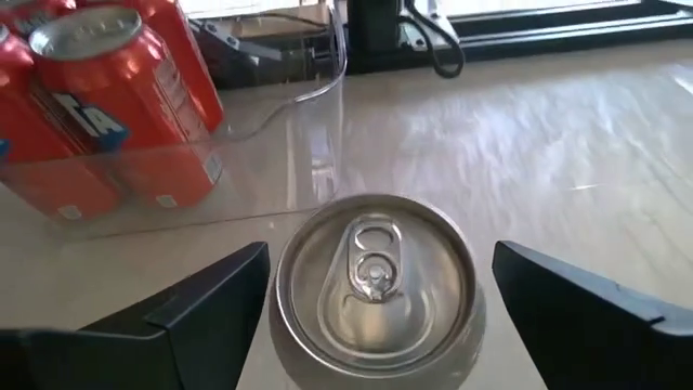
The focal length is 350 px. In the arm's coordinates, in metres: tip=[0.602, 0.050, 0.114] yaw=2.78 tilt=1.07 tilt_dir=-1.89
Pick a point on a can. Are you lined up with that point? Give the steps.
Can: at (379, 310)
Spot straight below the gripper: (385, 255)
Offset right in the picture ≈ -0.002 m
Offset up in the picture ≈ -0.020 m
Picture right, in the arm's axes = (cos(yaw), sin(yaw)) = (cos(2.78), sin(2.78)) = (-0.935, 0.354)
Picture up, in the arm's axes = (-sin(yaw), cos(yaw)) = (-0.354, -0.935)
Move = offset right × picture right + offset up × picture up = -0.002 × (-0.935, 0.354) + (-0.020) × (-0.354, -0.935) = (0.009, 0.018) m
Target = tip + move = (0.602, 0.050) + (0.009, 0.018) = (0.611, 0.068) m
Distance to move = √(0.009² + 0.018²) = 0.02012 m
Lined up (within 0.02 m)? 0.02012 ≥ 0.02, so no
